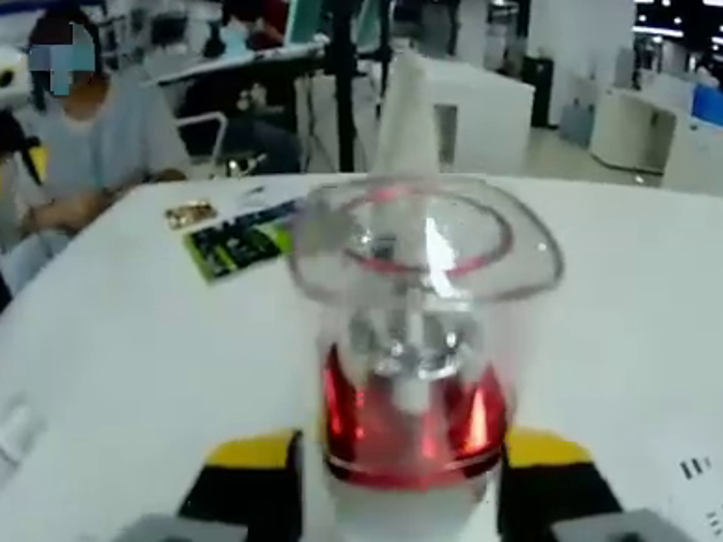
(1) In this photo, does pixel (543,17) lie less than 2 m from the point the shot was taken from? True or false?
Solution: false
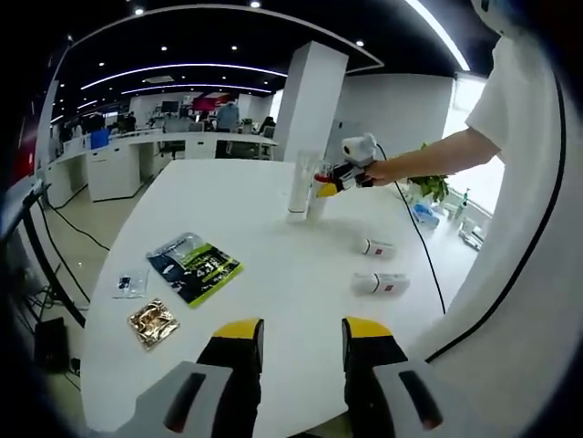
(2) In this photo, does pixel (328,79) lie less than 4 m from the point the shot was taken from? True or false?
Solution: true
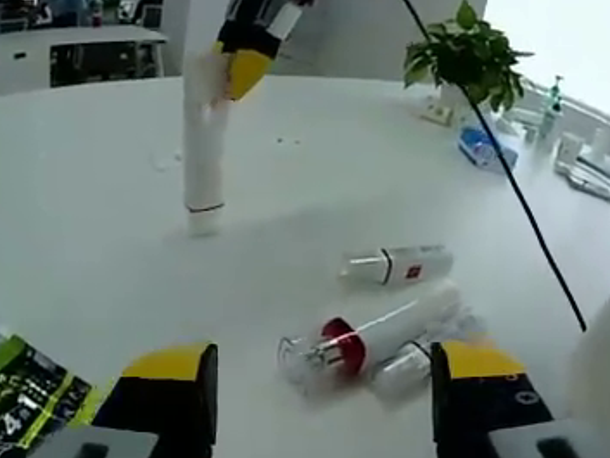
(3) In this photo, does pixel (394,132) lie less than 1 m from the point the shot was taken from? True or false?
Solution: true
